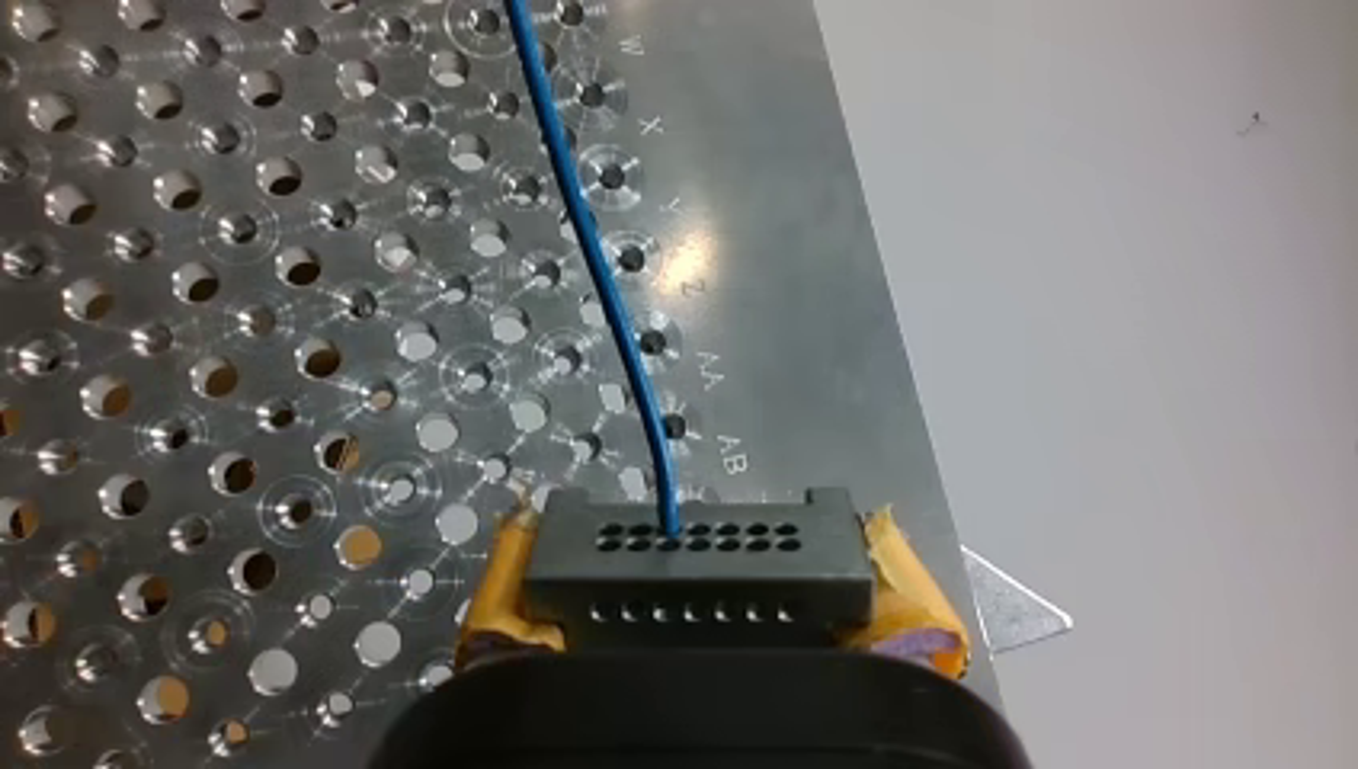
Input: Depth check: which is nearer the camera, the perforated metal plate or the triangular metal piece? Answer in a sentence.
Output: The perforated metal plate is in front.
